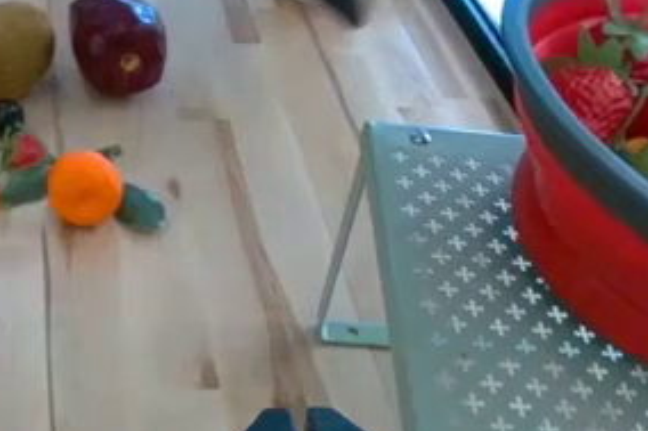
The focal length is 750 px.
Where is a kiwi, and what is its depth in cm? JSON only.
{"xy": [3, 42], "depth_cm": 47.7}
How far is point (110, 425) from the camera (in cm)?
36.9
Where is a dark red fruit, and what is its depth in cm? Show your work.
Location: (119, 37)
Opposite edges: (71, 41), (165, 41)
Apparent span = 165 − 71 = 94 px
True span ≈ 6.3 cm
Depth = focal length × true span / apparent span = 750 × 6.3 / 94 = 50.3 cm
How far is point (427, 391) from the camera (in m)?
0.238
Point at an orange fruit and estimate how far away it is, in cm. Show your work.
Location: (83, 181)
Opposite edges: (49, 188), (122, 188)
Apparent span = 122 − 49 = 73 px
True span ≈ 4.2 cm
Depth = focal length × true span / apparent span = 750 × 4.2 / 73 = 43.2 cm
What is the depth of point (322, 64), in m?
0.581
